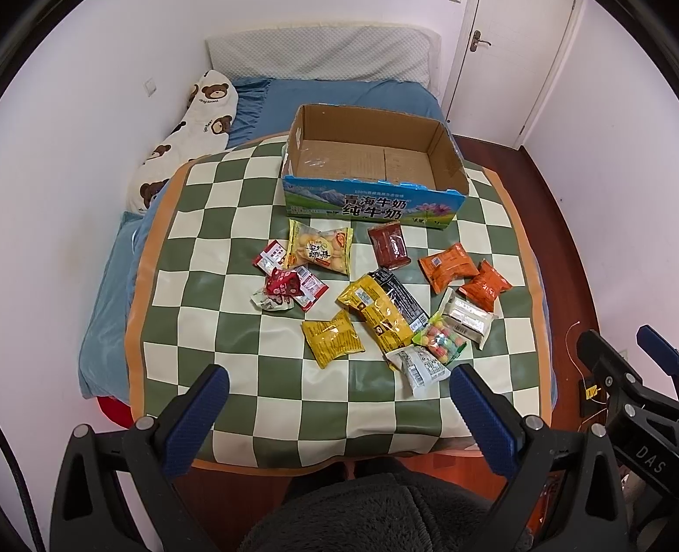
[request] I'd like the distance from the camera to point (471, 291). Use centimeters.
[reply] 51.1 cm
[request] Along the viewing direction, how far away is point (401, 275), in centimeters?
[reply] 53.1 cm
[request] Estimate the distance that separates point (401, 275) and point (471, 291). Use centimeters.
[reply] 15.3 cm
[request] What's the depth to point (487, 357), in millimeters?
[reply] 468 mm
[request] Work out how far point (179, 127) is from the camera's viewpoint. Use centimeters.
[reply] 109.7 cm
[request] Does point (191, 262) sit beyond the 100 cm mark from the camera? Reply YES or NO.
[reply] NO
